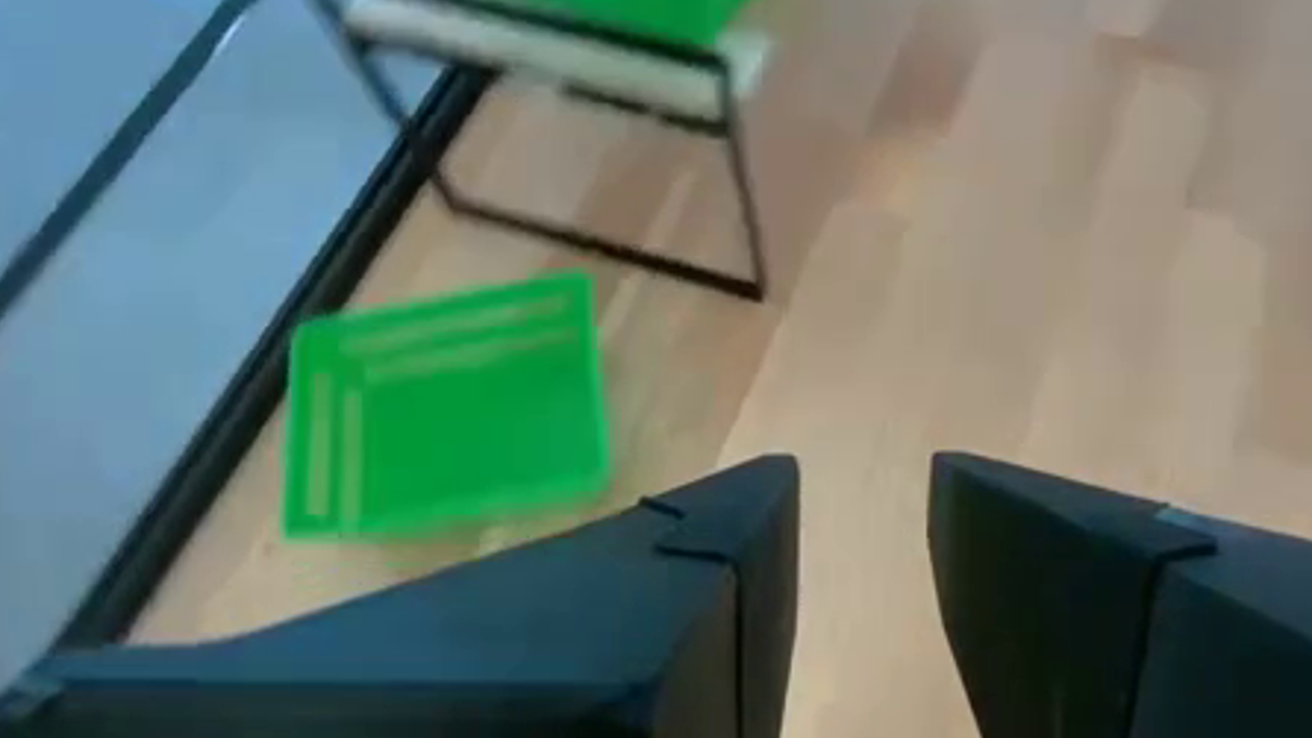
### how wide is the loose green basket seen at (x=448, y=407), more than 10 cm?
yes

